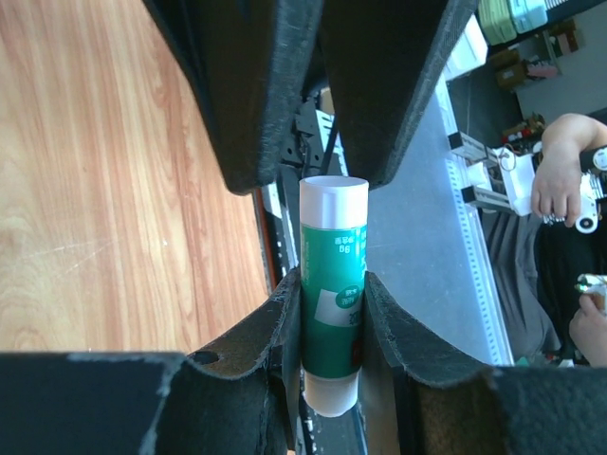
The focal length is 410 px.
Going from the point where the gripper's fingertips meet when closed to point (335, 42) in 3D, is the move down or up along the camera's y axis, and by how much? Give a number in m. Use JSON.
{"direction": "up", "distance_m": 0.075}

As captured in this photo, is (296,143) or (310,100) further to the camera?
(310,100)

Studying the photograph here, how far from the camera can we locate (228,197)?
0.332 metres

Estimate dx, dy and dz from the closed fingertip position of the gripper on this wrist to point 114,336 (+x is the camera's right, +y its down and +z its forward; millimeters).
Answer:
(-119, 44, 93)

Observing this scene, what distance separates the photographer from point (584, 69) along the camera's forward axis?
453.1cm

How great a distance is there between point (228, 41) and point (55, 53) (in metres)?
0.230

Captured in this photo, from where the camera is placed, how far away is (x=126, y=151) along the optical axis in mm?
277

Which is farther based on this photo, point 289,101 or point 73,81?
point 73,81

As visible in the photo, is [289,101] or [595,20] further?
[595,20]

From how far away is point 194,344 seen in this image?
0.278 m

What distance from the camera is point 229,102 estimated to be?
0.088 m

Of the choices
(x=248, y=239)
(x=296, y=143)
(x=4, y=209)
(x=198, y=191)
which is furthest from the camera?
(x=296, y=143)

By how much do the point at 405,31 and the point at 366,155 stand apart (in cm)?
3.5

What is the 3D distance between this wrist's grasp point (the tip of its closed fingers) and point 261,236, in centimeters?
21.2

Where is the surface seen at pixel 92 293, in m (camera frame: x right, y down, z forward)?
(-0.118, 0.037, 0.239)

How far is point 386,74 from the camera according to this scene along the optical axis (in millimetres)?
111

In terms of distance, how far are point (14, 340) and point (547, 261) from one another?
1.160 metres

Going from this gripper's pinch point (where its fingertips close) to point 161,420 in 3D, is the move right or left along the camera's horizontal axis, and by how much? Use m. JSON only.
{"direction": "left", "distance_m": 0.023}

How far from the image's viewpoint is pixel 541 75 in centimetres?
491.7

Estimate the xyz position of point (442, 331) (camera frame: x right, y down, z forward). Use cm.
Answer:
(19.5, 14.6, 55.8)

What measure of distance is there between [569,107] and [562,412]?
19.079 feet

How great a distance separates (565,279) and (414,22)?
1.123m

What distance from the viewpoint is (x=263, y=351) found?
7.8cm

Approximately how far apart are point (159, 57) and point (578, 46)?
584.9 cm

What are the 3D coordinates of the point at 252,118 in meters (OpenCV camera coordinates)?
(-0.010, -0.022, 0.083)

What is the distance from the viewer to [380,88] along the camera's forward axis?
0.113 metres

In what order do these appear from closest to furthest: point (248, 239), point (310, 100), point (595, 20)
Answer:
point (248, 239), point (310, 100), point (595, 20)
